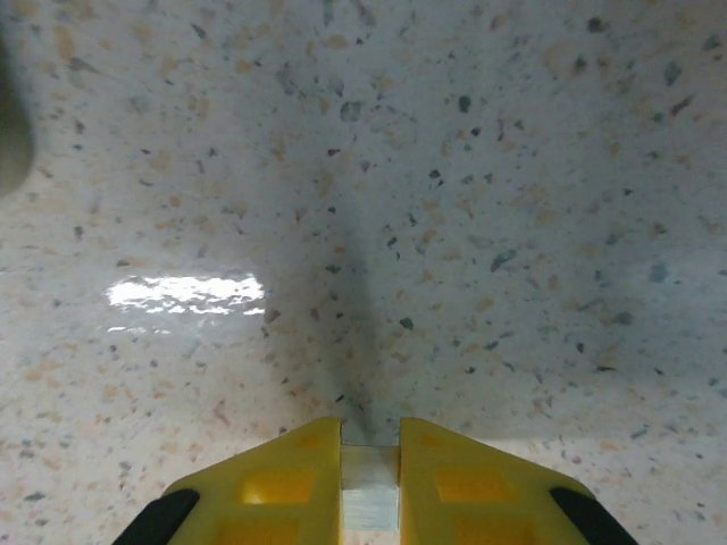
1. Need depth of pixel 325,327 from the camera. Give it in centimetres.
about 8.7 centimetres
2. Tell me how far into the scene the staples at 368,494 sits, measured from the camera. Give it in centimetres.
about 9.1 centimetres
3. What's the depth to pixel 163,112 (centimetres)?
about 7.1 centimetres
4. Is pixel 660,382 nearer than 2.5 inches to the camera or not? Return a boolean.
false
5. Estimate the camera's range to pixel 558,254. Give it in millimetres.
about 80 millimetres
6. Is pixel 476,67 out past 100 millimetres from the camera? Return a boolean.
false
